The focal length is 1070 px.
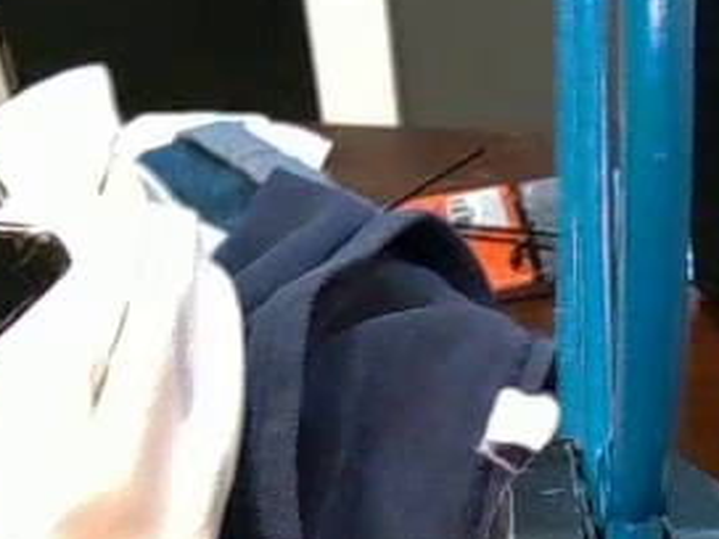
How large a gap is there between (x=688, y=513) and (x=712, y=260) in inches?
14.87

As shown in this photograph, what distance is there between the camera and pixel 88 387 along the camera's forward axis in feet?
0.686

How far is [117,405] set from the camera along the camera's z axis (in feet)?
0.682

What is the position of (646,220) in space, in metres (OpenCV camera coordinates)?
(0.017, -0.003, 0.062)

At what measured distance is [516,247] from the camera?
55.4 centimetres

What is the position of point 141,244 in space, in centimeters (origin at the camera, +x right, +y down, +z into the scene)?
(-5.0, -0.5, 25.8)

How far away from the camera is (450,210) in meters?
0.604

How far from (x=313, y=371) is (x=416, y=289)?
0.056 m

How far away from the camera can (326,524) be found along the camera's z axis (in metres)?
0.235

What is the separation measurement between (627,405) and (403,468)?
185 millimetres

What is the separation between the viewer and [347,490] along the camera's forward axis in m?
0.242

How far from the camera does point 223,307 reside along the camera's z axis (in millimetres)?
249

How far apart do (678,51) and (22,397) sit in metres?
0.166

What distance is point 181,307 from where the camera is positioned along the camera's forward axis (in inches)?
9.39

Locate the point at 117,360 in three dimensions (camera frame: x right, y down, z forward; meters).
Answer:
(-0.047, 0.018, 0.219)

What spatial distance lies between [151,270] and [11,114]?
0.327ft

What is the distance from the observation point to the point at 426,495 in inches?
9.67

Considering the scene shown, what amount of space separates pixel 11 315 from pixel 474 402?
5.31 inches
